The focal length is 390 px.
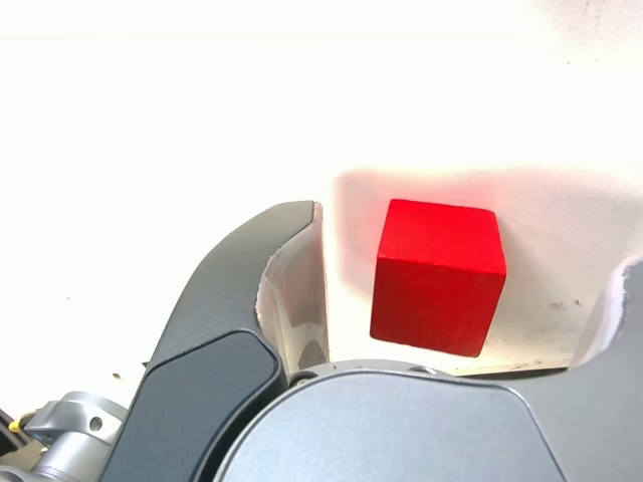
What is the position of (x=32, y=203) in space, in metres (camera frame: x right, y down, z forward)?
(-0.163, -0.022, 0.221)

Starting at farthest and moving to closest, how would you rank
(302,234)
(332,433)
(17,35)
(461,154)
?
(17,35) > (461,154) > (302,234) > (332,433)

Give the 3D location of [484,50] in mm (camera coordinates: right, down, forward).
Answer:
(52, -59, 121)

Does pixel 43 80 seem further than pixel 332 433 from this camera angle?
Yes

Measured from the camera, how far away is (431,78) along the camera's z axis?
0.425 feet

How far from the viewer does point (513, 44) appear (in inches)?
4.65

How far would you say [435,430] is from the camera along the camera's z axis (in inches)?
2.06

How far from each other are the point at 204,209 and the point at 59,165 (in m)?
0.082

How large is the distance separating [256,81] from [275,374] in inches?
4.57

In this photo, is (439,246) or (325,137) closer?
(439,246)

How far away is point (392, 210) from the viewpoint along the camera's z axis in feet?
0.488

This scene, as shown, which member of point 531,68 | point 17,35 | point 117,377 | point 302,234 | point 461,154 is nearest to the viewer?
point 302,234

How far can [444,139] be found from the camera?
0.139 metres

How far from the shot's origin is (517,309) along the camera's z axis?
0.563ft

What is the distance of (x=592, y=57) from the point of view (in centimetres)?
11.5

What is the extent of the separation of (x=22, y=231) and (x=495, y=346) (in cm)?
27.7

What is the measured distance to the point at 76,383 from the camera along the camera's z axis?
1.115ft

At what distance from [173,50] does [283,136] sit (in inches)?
2.06

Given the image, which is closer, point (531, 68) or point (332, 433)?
point (332, 433)

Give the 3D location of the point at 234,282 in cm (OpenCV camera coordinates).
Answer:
(-1.8, 0.9, 8.3)

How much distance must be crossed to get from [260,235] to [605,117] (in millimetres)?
114

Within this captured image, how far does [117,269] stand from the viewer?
0.235 meters

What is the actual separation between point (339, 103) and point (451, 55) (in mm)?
41
